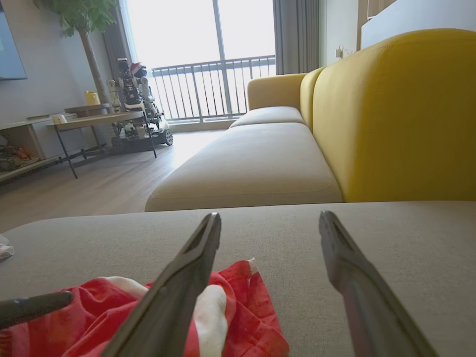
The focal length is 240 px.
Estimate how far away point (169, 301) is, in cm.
6.8
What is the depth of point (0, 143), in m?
2.04
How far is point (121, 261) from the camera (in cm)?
34.2
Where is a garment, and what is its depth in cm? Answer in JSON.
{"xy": [233, 328], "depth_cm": 20.0}
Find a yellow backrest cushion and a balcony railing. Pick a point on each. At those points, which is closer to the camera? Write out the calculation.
Yellow backrest cushion: pixel (412, 95), depth ≈ 50.2 cm
Balcony railing: pixel (192, 94), depth ≈ 398.4 cm
Depths: 50.2 < 398.4
Answer: yellow backrest cushion
